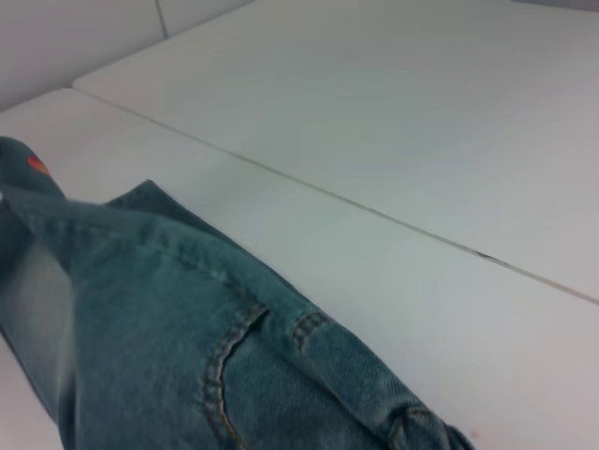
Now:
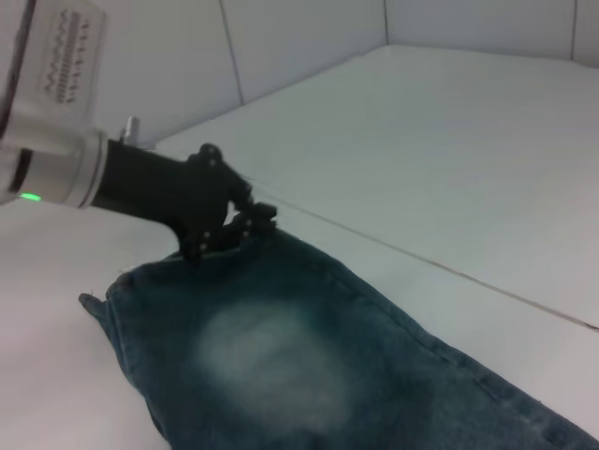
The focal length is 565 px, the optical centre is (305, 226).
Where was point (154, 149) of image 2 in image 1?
[71, 87]
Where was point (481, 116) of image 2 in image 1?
[404, 52]
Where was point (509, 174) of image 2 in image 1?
[424, 112]
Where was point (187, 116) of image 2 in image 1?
[107, 51]
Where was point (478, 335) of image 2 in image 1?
[381, 266]
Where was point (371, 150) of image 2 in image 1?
[295, 87]
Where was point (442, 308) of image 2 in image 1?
[350, 243]
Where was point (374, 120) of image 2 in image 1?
[300, 56]
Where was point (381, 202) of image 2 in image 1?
[301, 140]
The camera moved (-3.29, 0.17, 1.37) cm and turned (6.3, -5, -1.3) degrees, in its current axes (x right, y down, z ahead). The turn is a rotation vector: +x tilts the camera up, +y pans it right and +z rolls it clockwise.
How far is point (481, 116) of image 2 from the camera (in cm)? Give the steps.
In image 1: (404, 52)
Lens distortion: small
With the camera's turn undone = (404, 52) rotated by (-6.3, 5, 1.3) degrees = (456, 118)
Shift in x = 456 − 481 = -25 px
Pixels from centre = 456 − 305 = 151 px
Depth = (focal length × move right − pixels from centre × move ahead) / shift = (565 × (-3.29) − 151 × 1.37) / (-25) = (-1858.85 − 206.87) / (-25) = -2065.72 / (-25) = 82.6 cm
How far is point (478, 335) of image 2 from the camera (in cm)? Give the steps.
In image 1: (381, 266)
Lens distortion: small
With the camera's turn undone = (381, 266) rotated by (-6.3, 5, 1.3) degrees = (432, 333)
Shift in x = 432 − 478 = -46 px
Pixels from centre = 432 − 305 = 127 px
Depth = (focal length × move right − pixels from centre × move ahead) / shift = (565 × (-3.29) − 127 × 1.37) / (-46) = (-1858.85 − 173.99) / (-46) = -2032.84 / (-46) = 44.2 cm
